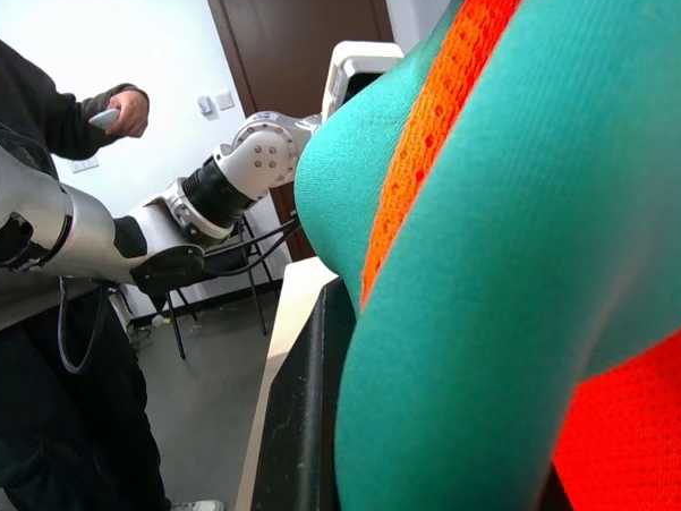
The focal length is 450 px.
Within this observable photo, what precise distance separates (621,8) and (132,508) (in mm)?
1128

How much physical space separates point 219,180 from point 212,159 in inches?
0.80

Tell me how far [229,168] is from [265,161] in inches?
1.18

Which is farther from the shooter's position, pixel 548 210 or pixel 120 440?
pixel 120 440

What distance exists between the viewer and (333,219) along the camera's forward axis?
8.4 centimetres

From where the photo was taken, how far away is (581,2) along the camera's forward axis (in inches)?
1.99

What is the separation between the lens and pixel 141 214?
0.371 meters

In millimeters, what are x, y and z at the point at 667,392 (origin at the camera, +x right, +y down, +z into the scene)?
(78, 33, 104)

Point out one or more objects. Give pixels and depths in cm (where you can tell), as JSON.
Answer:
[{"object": "teal strap", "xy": [483, 325], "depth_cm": 5.2}, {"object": "person", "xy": [51, 325]}]

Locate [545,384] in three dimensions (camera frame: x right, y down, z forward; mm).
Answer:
(25, 16, 54)

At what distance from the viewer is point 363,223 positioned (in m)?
0.076

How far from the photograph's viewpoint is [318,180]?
0.087 m

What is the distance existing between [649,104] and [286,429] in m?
0.061

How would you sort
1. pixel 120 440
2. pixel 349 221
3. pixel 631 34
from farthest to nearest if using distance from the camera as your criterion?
pixel 120 440 → pixel 349 221 → pixel 631 34

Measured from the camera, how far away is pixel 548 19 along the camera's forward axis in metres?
0.052

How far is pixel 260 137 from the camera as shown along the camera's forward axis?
35.0cm

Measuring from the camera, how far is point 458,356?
5.2 cm

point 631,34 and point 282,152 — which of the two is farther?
point 282,152
